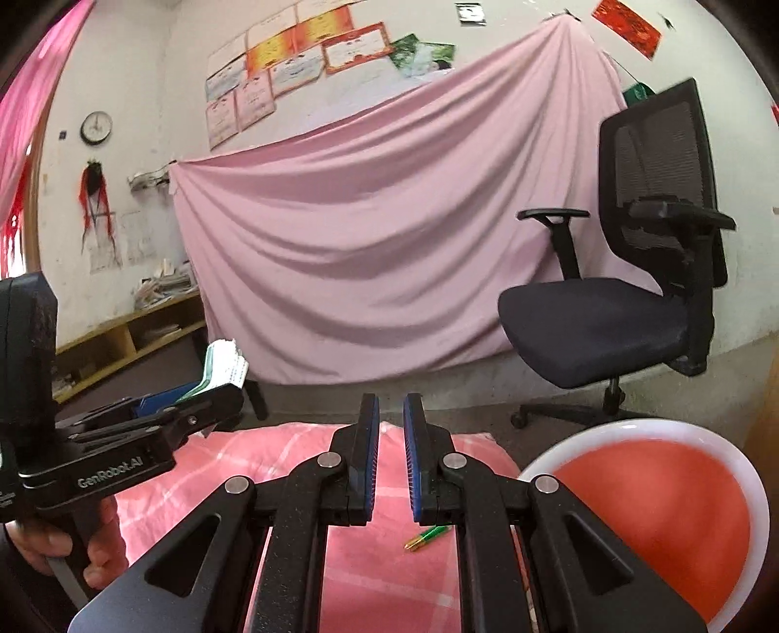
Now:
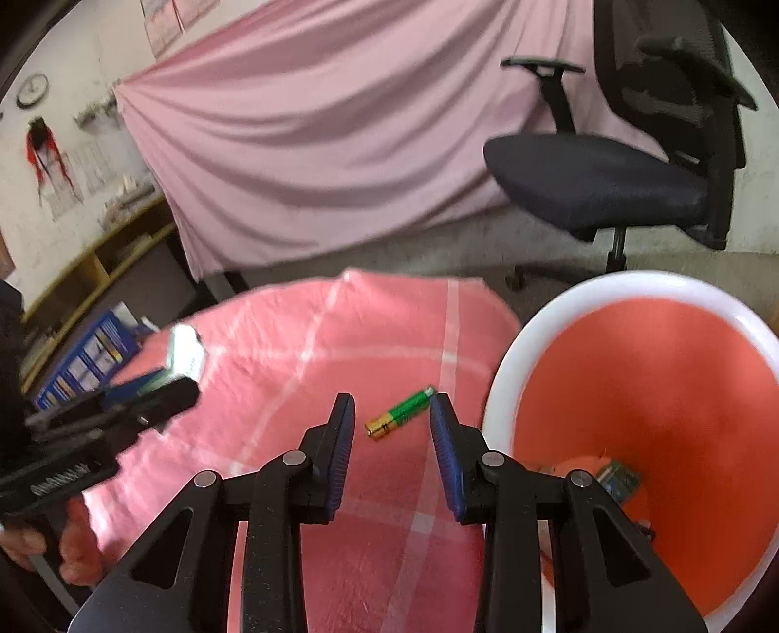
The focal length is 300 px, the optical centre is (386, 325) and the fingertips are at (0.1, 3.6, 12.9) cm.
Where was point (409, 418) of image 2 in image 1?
[434, 539]
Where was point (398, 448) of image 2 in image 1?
[427, 557]
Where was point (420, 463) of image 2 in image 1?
[443, 567]
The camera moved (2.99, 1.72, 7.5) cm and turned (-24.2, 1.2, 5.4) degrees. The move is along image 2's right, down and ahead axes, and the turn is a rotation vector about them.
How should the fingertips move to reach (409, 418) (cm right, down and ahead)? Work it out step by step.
Match in image 1: (434, 539)
Lens distortion: too large to triangulate
Depth ~ 15.3 cm
Right of the camera ~ 1.2 cm
Down from the camera ~ 5.0 cm
Offset = (right, down, depth) - fingertips = (1.2, 5.0, 15.3) - (0.1, 3.6, 12.9) = (1.1, 1.4, 2.4) cm
Between the fingers? no
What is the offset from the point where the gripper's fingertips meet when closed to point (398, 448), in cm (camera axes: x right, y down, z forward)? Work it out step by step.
Match in image 1: (427, 557)
Lens distortion: too large to triangulate
Depth ~ 14.0 cm
Right of the camera ~ 0.6 cm
Down from the camera ~ 6.1 cm
Offset = (right, down, depth) - fingertips = (0.6, 6.1, 14.0) - (0.1, 3.6, 12.9) = (0.5, 2.5, 1.1) cm
Between the fingers? no
